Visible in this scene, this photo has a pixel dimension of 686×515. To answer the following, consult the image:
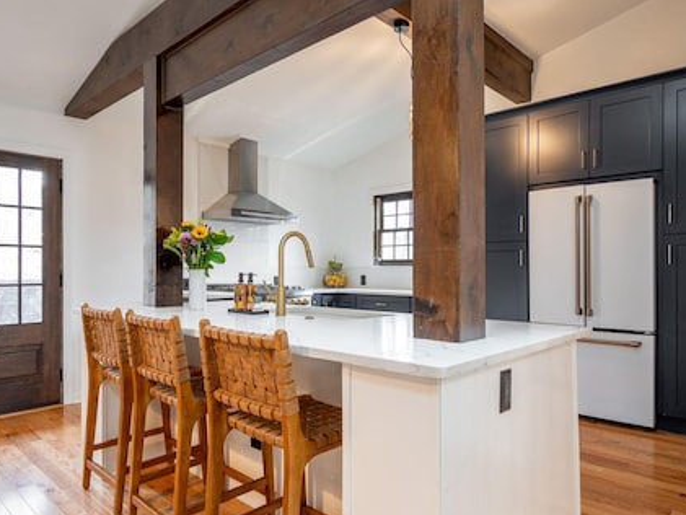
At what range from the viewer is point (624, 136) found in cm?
360

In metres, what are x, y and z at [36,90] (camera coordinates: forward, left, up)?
(3.62, 2.38, 1.30)

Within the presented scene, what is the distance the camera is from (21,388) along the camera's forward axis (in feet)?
12.0

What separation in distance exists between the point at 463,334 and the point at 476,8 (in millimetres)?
1066

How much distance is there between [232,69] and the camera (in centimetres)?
256

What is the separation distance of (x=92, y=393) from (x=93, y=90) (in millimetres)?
2389

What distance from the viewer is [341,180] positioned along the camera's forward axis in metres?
6.52

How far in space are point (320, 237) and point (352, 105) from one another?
192 cm

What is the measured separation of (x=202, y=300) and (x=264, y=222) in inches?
112

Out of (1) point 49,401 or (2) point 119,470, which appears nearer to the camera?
(2) point 119,470

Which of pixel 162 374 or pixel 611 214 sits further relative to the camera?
pixel 611 214

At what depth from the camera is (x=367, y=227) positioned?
622 centimetres

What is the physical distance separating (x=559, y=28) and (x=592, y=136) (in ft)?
2.96

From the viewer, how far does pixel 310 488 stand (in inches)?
78.3

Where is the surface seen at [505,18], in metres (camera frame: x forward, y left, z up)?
(3.71, -1.18, 1.75)

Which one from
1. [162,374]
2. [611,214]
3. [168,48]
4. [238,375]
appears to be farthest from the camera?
[611,214]

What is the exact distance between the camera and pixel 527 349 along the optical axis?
4.95 feet

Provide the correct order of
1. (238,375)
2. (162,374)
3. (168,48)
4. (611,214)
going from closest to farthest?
(238,375) < (162,374) < (168,48) < (611,214)

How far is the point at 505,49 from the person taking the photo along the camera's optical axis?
394 centimetres

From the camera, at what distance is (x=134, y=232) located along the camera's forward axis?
4415mm

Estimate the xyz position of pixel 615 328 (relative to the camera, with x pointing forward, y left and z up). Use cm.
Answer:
(359, -191, -51)

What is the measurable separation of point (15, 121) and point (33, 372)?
2.01 metres

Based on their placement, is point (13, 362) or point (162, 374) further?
point (13, 362)
